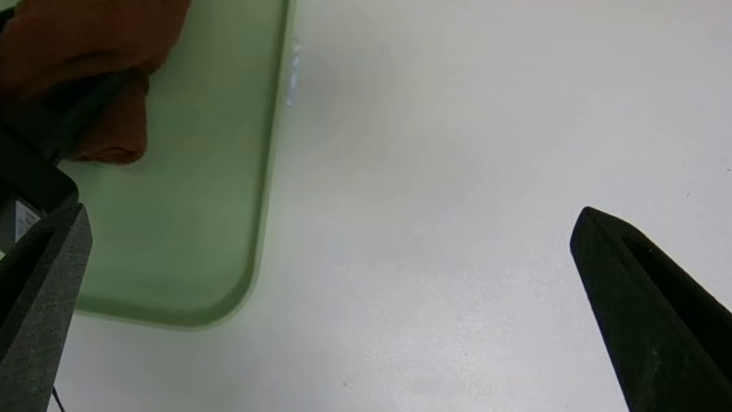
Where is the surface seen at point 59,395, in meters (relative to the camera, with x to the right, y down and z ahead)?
(-0.154, 0.095, 0.294)

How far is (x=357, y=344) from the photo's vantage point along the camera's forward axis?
303 millimetres

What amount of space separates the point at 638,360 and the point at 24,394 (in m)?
0.088

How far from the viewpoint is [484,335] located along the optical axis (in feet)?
1.006

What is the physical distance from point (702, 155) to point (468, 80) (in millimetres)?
110

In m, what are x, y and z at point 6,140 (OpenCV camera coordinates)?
(-0.113, -0.021, 0.186)

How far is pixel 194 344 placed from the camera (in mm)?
298

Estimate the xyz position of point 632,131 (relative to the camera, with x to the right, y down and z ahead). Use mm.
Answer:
(118, -33, 309)

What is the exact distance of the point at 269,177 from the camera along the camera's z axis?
0.970 feet

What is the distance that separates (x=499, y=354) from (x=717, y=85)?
0.506 feet

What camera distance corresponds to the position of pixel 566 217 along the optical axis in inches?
12.12

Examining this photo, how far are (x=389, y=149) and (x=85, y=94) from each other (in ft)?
0.448

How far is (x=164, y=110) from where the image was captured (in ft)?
0.960

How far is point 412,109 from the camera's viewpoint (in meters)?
0.302

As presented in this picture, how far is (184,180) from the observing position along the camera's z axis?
294 millimetres

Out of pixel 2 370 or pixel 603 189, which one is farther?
pixel 603 189

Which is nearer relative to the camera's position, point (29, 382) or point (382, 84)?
point (29, 382)

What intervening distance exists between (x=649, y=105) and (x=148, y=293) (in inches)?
9.73

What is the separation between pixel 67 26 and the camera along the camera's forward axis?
9.00 inches

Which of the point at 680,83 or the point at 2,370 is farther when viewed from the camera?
the point at 680,83

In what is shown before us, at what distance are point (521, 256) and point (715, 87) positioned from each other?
112 millimetres
